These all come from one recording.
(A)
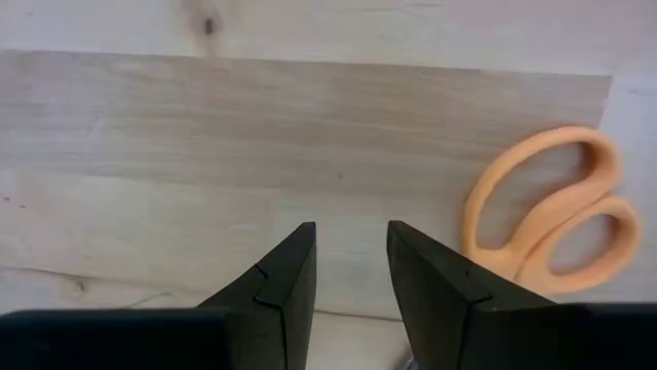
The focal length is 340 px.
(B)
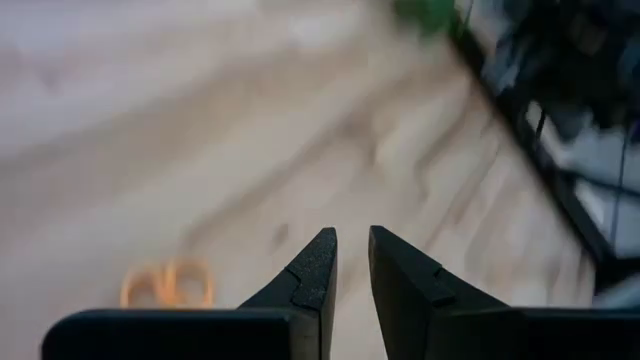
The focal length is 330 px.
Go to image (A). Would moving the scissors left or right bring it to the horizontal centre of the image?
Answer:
left
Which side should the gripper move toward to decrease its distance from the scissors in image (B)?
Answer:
left
